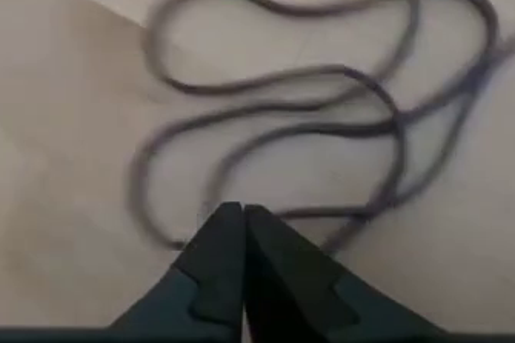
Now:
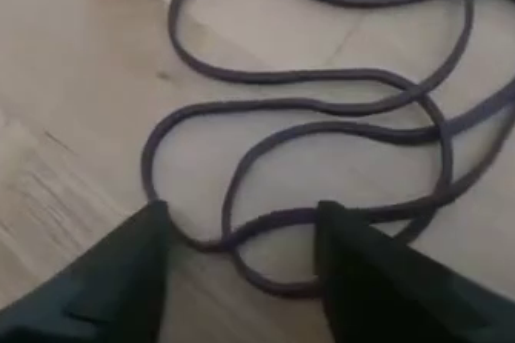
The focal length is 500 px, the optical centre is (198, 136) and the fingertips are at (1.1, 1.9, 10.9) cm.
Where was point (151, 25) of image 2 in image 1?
[131, 51]
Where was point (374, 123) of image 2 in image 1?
[336, 123]
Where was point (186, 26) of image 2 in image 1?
[166, 50]
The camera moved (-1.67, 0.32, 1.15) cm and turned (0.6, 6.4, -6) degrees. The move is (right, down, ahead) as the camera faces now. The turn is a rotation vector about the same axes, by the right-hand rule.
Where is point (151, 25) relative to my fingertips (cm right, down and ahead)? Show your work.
Match in image 1: (131, 51)
Lens distortion: small
With the camera's turn undone = (131, 51) rotated by (-0.6, -6.4, 6) degrees = (83, 45)
Disparity in x = 83 - 151 = -68 px
Pixels from centre = 83 - 198 = -115 px
Depth = (focal length · move right - pixels from centre · move ahead) / disparity = (500 · (-1.67) - (-115) · 1.15) / (-68) = (-835 - (-132.25)) / (-68) = -702.75 / (-68) = 10.3 cm
Right of the camera = (x - centre x) · depth / focal length = (151 - 198) · 10.3 / 500 = -1.0 cm
Down from the camera = (y - centre y) · depth / focal length = (25 - 136) · 10.3 / 500 = -2.3 cm
From the fingertips = (right, down, depth) - fingertips = (-1.0, -2.3, 10.3) - (1.1, 1.9, 10.9) = (-2.1, -4.2, -0.6) cm
Between the fingers? no
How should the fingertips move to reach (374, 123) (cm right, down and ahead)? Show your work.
Match in image 1: (336, 123)
Lens distortion: small
With the camera's turn undone = (336, 123) rotated by (-0.6, -6.4, 6) degrees = (278, 140)
Disparity in x = 278 - 374 = -96 px
Pixels from centre = 278 - 198 = 80 px
Depth = (focal length · move right - pixels from centre · move ahead) / disparity = (500 · (-1.67) - 80 · 1.15) / (-96) = (-835 - 92) / (-96) = -927 / (-96) = 9.7 cm
Right of the camera = (x - centre x) · depth / focal length = (374 - 198) · 9.7 / 500 = 3.4 cm
Down from the camera = (y - centre y) · depth / focal length = (123 - 136) · 9.7 / 500 = -0.3 cm
From the fingertips = (right, down, depth) - fingertips = (3.4, -0.3, 9.7) - (1.1, 1.9, 10.9) = (2.3, -2.2, -1.2) cm
Between the fingers? no
